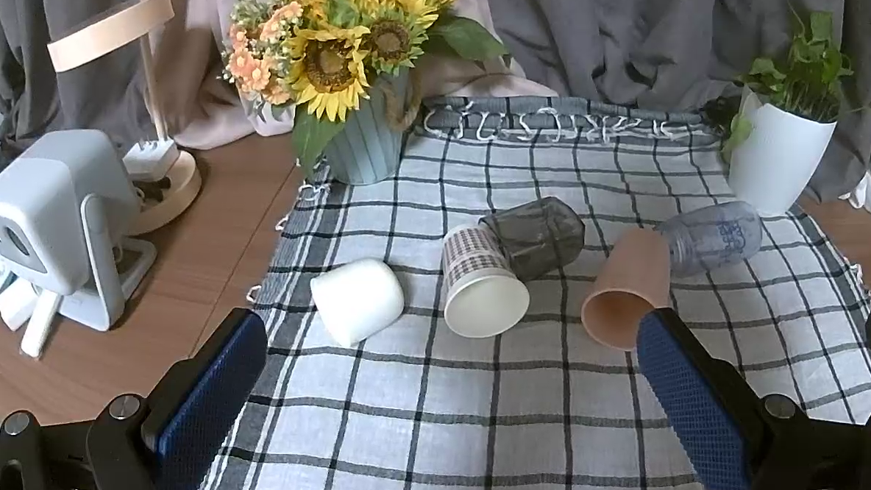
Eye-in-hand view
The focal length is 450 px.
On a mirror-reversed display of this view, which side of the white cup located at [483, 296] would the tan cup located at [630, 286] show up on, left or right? left
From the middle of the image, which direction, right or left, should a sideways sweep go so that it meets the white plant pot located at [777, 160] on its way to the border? right
